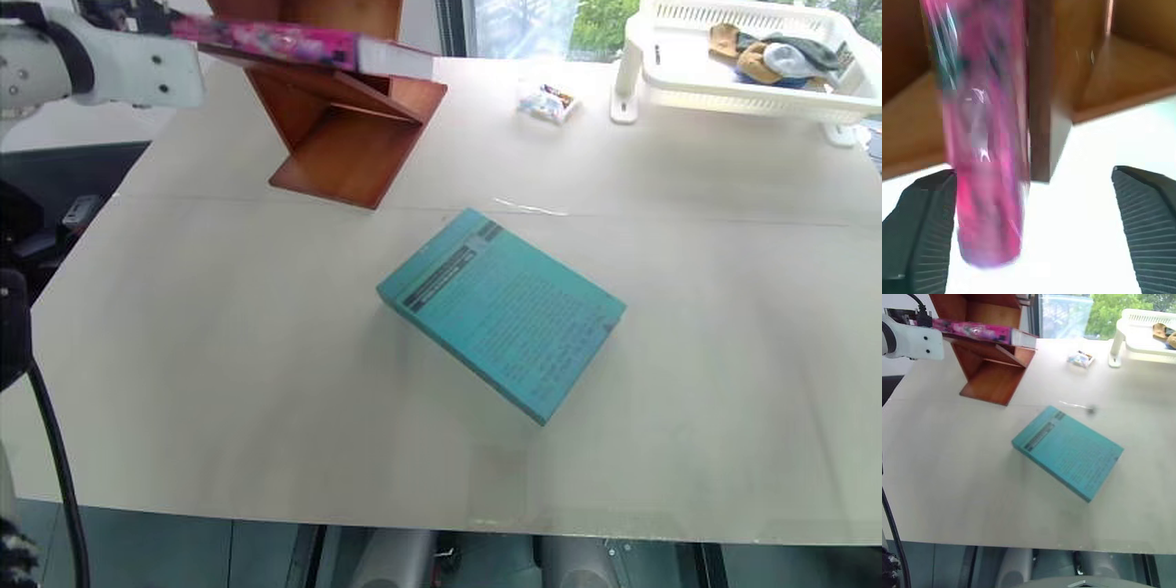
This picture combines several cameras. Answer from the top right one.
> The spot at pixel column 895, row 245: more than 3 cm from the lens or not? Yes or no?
yes
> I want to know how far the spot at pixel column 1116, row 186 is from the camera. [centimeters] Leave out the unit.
10.8
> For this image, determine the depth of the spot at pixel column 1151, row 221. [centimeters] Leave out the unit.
8.4
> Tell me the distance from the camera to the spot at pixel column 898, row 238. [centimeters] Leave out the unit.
6.8
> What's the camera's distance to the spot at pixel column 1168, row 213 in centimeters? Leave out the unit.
7.8
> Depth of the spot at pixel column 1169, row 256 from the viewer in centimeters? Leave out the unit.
7.5
